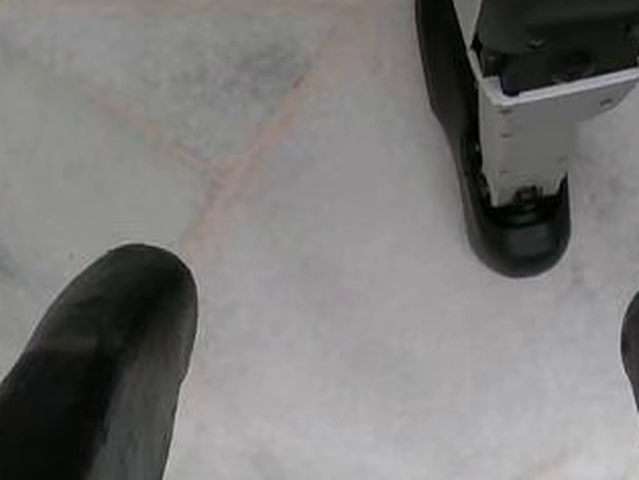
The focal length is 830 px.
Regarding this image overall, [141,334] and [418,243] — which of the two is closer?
[141,334]

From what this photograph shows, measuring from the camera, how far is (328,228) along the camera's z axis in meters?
0.521

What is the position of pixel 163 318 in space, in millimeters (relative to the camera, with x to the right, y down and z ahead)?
(-17, 9, 91)

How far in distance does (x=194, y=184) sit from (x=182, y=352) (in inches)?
16.76

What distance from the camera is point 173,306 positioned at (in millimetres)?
95

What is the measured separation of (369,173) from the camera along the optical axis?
512 millimetres

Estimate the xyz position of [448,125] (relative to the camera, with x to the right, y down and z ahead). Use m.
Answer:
(0.073, -0.065, 0.469)

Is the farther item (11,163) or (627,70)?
(11,163)

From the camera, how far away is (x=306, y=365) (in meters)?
0.539

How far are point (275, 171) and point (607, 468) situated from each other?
29.1 centimetres

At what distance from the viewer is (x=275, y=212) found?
0.520 meters

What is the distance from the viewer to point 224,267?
0.529 m

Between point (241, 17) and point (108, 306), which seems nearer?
point (108, 306)

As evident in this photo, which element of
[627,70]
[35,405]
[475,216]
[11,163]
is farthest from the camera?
[11,163]

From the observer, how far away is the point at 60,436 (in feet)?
0.213

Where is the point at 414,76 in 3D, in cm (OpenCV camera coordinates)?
(5.7, -9.8, 49.9)

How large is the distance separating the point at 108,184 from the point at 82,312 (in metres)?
0.456

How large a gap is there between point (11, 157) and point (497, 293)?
31.8cm

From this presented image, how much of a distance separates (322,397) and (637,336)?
1.479 ft

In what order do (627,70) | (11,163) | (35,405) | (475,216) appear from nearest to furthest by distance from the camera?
(35,405) → (627,70) → (475,216) → (11,163)

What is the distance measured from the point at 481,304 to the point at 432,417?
8.3cm

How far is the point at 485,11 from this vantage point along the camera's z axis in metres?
0.237

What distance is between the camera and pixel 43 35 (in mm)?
509
